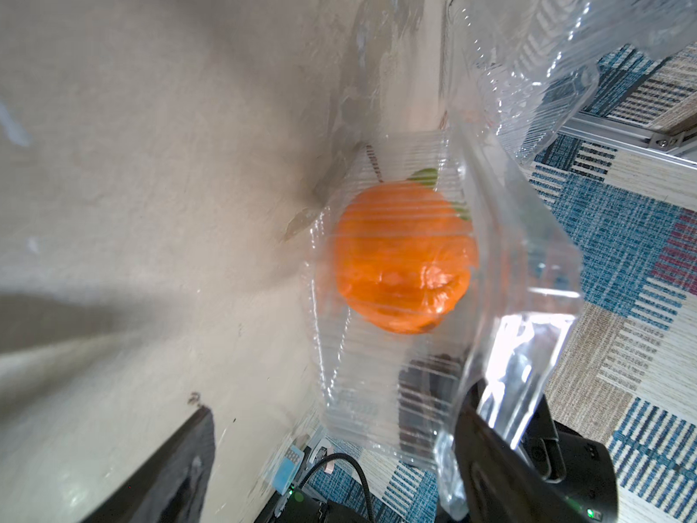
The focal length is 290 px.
Query: Determine whether pixel (186, 503) is located at a distance greater than 4 centimeters from the camera. Yes or no?
Result: yes
Query: Checking: how far is pixel (670, 406) from my camera right now? Give it in centimeters.
Result: 56.4 centimeters
Query: Is pixel (123, 287) in excess of 17 centimeters from the lens? Yes or no?
Result: no
Query: Could you figure out which of pixel (238, 89) and pixel (176, 16) is farther away?
Result: pixel (238, 89)
Query: From where this photo was taken, how far away is pixel (187, 79)? Give it in centimeters.
Result: 6.9 centimeters
